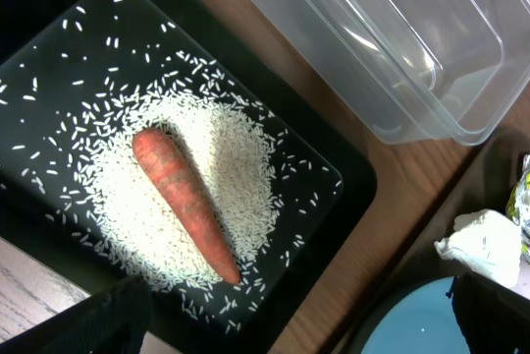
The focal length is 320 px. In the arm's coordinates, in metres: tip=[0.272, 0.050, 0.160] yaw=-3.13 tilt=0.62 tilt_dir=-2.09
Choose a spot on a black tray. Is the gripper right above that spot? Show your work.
Black tray: pixel (17, 206)
Spot straight below the gripper: (225, 233)
Gap right in the image ≈ -0.137 m
Gap up in the image ≈ 0.021 m
Image right, in the arm's axes = (cos(yaw), sin(yaw)) = (cos(-3.13), sin(-3.13)) = (-1.000, -0.012)
Image up, in the arm's axes = (-sin(yaw), cos(yaw)) = (0.012, -1.000)
Move = gap right × image right + gap up × image up = -0.137 × (-1.000, -0.012) + 0.021 × (0.012, -1.000) = (0.137, -0.019) m
New position = tip + move = (0.272, 0.050) + (0.137, -0.019) = (0.409, 0.031) m
Distance to move = √(0.137² + (-0.019)²) = 0.138 m
Lined up (within 0.02 m)? 0.138 ≥ 0.02, so no
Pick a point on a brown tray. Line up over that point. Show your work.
Brown tray: pixel (481, 192)
Spot straight below the gripper: (225, 233)
Gap right in the image ≈ 0.264 m
Gap up in the image ≈ 0.038 m
Image right, in the arm's axes = (cos(yaw), sin(yaw)) = (cos(-3.13), sin(-3.13)) = (-1.000, -0.012)
Image up, in the arm's axes = (-sin(yaw), cos(yaw)) = (0.012, -1.000)
Move = gap right × image right + gap up × image up = 0.264 × (-1.000, -0.012) + 0.038 × (0.012, -1.000) = (-0.264, -0.041) m
New position = tip + move = (0.272, 0.050) + (-0.264, -0.041) = (0.008, 0.009) m
Distance to move = √((-0.264)² + (-0.041)²) = 0.267 m
Lined up before the move (within 0.02 m)? 0.267 ≥ 0.02, so no
